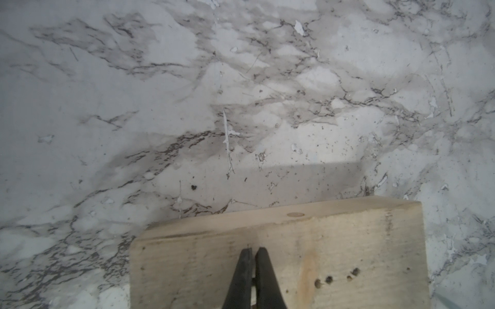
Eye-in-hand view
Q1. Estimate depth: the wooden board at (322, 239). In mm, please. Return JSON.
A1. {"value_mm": 93}

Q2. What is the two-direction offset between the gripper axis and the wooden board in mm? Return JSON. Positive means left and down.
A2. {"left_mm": -39, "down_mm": -9}

